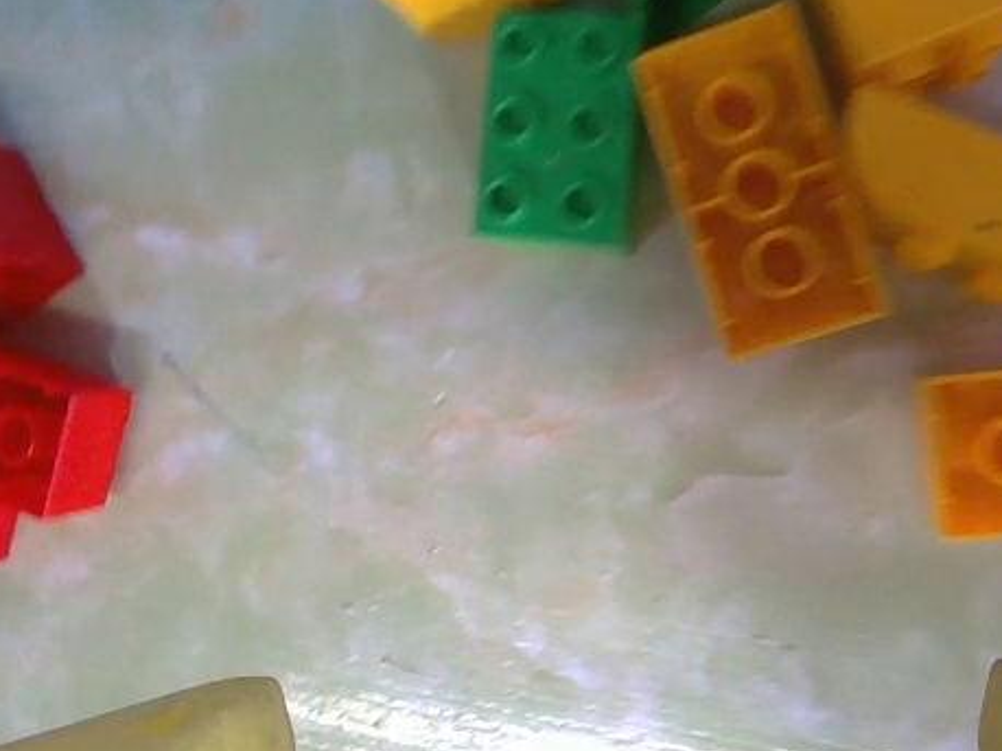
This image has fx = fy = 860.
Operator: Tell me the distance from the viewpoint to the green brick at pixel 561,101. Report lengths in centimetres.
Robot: ~17.4 centimetres
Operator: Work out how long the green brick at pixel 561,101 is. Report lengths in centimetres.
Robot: ~4.8 centimetres
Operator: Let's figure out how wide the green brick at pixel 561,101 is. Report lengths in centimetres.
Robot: ~3.1 centimetres
